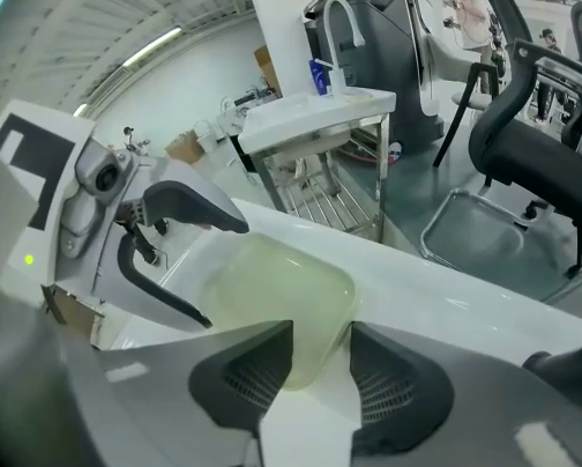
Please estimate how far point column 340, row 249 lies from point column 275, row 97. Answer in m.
About 1.738 m apart.
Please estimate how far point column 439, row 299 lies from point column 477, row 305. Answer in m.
About 0.029 m apart.
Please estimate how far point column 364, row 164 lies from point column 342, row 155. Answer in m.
About 0.206 m apart.
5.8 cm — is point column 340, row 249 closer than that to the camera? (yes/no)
No
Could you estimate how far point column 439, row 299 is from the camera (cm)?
I'd estimate 8.5 cm.
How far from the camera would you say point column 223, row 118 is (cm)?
Approximately 137.4 cm.
